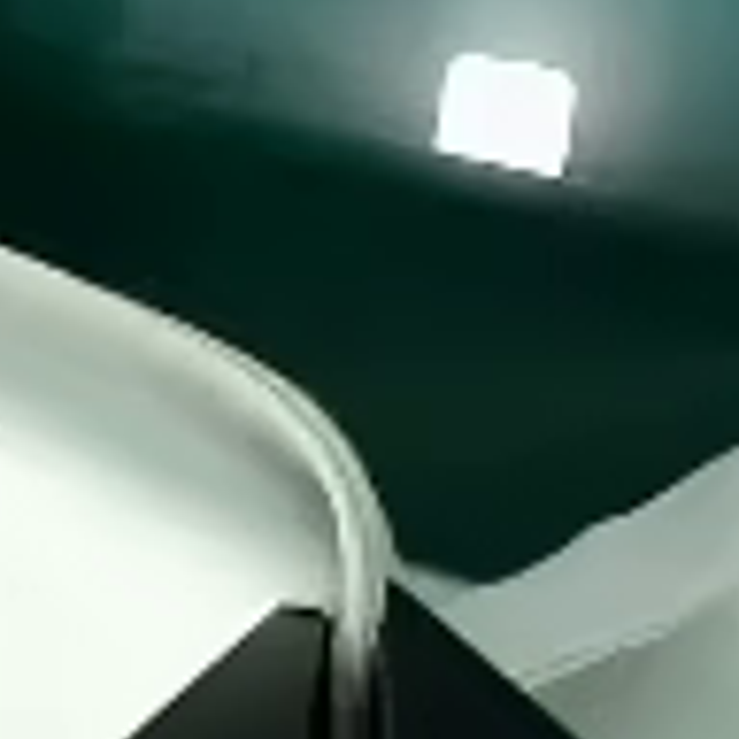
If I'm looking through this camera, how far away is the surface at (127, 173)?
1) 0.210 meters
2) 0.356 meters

2

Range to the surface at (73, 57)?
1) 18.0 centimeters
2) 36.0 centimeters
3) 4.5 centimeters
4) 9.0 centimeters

2

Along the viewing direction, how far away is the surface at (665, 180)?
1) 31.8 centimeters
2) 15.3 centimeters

1

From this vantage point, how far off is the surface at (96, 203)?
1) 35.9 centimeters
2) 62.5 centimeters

1

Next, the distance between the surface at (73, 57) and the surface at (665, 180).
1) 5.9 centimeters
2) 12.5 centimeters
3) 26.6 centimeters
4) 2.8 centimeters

2

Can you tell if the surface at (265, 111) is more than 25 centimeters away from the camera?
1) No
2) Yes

2

